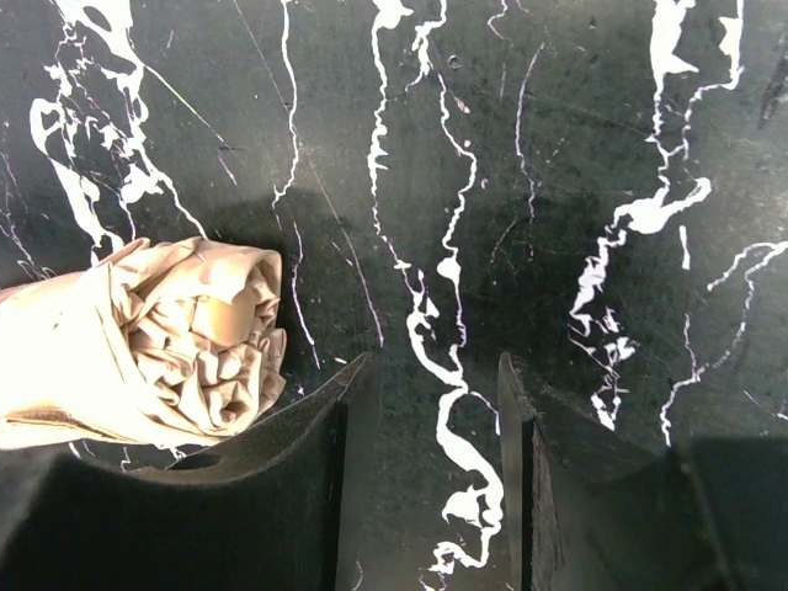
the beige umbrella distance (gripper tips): 8.1 cm
